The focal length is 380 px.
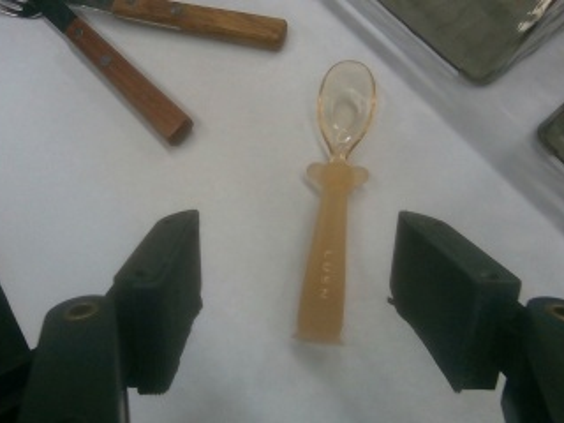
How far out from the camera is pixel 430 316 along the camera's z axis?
8.5 centimetres

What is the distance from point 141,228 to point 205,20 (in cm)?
11.6

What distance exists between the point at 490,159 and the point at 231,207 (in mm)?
124

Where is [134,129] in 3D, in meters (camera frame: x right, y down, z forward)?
(-0.077, -0.043, 0.195)

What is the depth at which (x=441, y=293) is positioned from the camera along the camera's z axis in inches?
3.20

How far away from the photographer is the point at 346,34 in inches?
8.27

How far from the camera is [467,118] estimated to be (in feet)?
0.63

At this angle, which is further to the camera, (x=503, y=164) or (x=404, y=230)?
(x=503, y=164)

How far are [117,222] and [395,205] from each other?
13.1 cm

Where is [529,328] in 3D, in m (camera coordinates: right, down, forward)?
(0.041, 0.020, 0.066)

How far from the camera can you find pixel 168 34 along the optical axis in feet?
0.70

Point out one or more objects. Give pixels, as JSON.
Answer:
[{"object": "see-through orange spoon", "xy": [330, 247]}]

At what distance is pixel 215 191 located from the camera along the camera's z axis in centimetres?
18.3

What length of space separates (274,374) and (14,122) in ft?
0.61

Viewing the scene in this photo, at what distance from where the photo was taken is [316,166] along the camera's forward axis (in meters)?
0.18

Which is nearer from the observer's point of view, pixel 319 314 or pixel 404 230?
pixel 404 230

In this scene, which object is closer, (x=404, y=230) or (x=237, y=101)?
(x=404, y=230)

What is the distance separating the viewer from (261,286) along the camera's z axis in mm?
169
